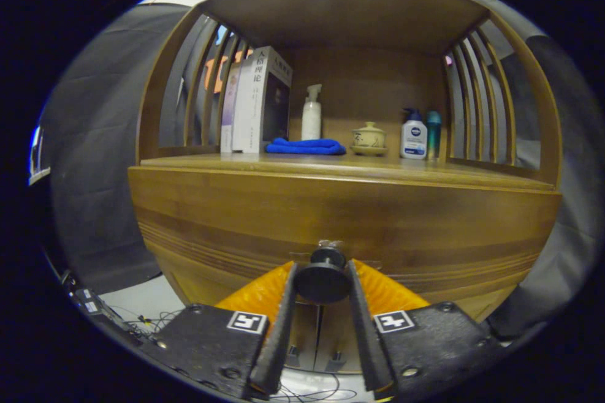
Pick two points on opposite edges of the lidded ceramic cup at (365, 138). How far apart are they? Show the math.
True span ≈ 6.9 cm
Edge pixels: (353, 137), (385, 140)
Span in pixels = √((385 − 353)² + (140 − 137)²) = 32 px
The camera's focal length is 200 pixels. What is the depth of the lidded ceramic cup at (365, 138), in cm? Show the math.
Distance from the camera = focal length × true span / span in pixels = 200 × 6.9 / 32 = 43.1 cm
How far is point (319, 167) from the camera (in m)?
0.14
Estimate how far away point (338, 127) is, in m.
0.47
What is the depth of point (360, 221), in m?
0.14
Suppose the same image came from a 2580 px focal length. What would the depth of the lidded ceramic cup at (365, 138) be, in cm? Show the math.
Distance from the camera = focal length × true span / span in pixels = 2580 × 6.9 / 32 = 556.3 cm
